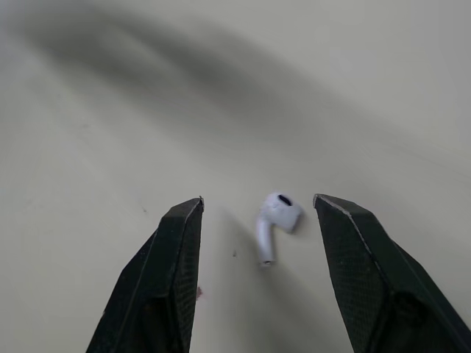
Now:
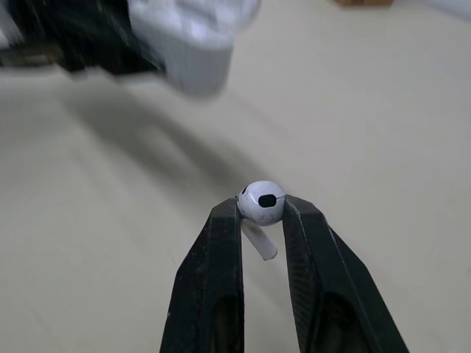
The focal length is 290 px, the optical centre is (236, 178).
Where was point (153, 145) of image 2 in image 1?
[116, 83]
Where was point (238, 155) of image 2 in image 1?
[217, 72]
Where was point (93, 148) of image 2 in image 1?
[51, 104]
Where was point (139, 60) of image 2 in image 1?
moved
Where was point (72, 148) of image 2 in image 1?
[29, 108]
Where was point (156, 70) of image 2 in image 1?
moved
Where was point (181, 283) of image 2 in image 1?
on the gripper
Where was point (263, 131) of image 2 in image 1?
[248, 31]
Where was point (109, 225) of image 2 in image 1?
[80, 190]
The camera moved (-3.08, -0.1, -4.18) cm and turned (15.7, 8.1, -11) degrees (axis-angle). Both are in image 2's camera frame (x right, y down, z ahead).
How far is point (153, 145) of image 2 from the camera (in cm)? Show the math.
Same point in image 1: (116, 83)
Lens distortion: small
With the camera's turn undone = (116, 83) rotated by (-15.7, -8.1, 11) degrees = (88, 137)
Parallax in x = 88 - 153 = -65 px
Pixels from centre = 88 - 236 = -148 px
Depth = (focal length * move right - pixels from centre * move ahead) / parallax = (290 * (-3.08) - (-148) * (-4.18)) / (-65) = (-893.2 - 618.64) / (-65) = -1511.84 / (-65) = 23.3 cm
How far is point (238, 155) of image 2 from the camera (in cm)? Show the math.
Same point in image 1: (217, 72)
Lens distortion: small
With the camera's turn undone = (217, 72) rotated by (-15.7, -8.1, 11) degrees = (190, 149)
Parallax in x = 190 - 238 = -48 px
Pixels from centre = 190 - 236 = -46 px
Depth = (focal length * move right - pixels from centre * move ahead) / parallax = (290 * (-3.08) - (-46) * (-4.18)) / (-48) = (-893.2 - 192.28) / (-48) = -1085.48 / (-48) = 22.6 cm
